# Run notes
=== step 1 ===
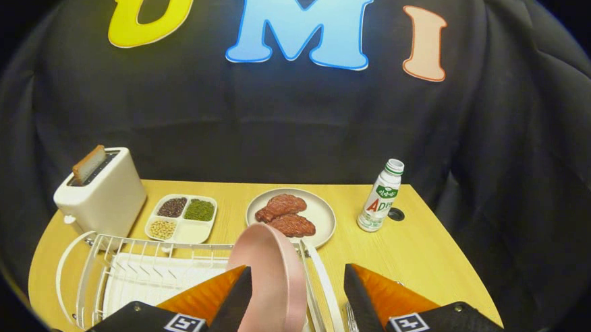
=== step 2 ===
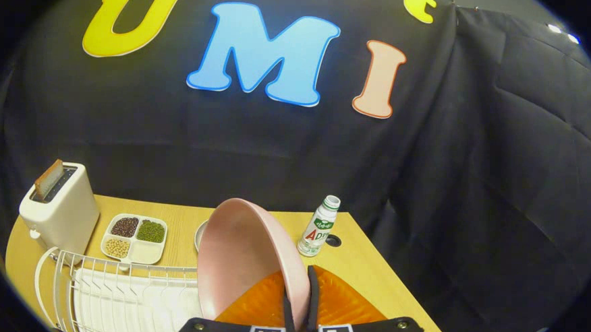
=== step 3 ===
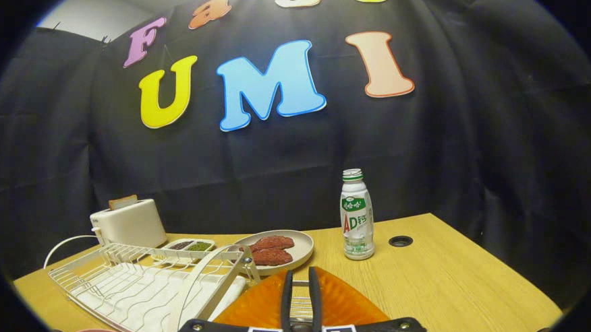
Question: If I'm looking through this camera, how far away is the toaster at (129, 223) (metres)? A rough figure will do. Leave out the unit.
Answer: 0.46

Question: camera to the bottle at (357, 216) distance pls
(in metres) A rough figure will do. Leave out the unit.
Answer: 0.36

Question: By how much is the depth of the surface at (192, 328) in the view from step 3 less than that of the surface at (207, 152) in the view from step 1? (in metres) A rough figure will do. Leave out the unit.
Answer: 0.53

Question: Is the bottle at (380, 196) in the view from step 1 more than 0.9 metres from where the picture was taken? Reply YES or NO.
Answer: NO

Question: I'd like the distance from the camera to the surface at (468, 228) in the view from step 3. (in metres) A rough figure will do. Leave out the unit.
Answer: 0.56

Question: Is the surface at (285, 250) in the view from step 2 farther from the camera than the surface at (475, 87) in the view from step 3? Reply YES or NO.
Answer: NO

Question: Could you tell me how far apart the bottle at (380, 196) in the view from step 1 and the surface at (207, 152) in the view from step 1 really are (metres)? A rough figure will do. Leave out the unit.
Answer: 0.46

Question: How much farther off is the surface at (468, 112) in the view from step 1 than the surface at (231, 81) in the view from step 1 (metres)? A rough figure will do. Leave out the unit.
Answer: 0.12

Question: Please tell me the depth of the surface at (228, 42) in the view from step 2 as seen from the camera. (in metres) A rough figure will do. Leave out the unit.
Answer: 0.44

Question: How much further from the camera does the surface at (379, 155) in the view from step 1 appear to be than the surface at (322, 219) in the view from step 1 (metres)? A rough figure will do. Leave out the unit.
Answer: 0.15

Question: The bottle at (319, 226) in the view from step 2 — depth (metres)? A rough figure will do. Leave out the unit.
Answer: 0.48

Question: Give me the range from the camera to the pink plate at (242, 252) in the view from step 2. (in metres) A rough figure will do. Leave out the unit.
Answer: 0.21

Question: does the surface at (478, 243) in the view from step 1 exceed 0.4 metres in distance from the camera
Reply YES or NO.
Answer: YES

